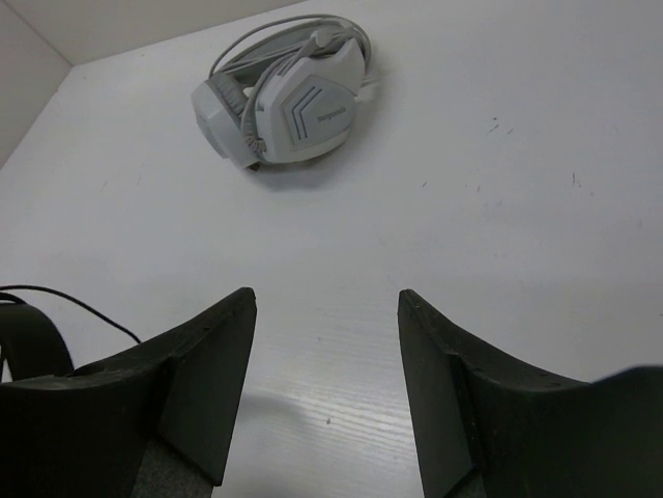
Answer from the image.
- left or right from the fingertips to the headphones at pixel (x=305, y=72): Left
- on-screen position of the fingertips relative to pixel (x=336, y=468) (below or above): Above
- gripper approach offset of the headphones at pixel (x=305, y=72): 26.0 centimetres
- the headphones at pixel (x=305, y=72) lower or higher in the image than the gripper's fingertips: Higher
